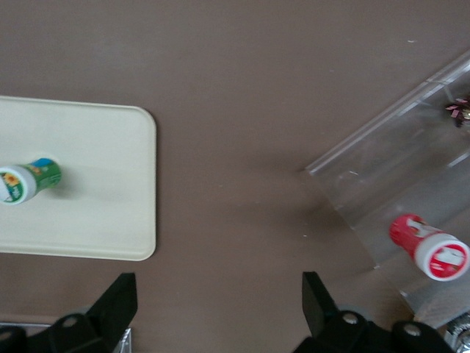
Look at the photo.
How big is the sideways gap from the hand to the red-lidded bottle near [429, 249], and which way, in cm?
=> Just about 23.0 cm right.
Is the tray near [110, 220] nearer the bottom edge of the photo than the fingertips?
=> No.
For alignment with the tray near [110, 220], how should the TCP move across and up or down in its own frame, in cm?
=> Move the gripper 21.4 cm left and 6.6 cm down.
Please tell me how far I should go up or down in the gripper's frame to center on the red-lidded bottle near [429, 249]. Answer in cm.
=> Shift 5.3 cm down.
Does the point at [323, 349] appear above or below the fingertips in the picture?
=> The point at [323, 349] appears below the fingertips in the picture.
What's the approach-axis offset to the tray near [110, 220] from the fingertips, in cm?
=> Around 32.8 cm to go.
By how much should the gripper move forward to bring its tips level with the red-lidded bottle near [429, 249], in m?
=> It's 0.166 m.
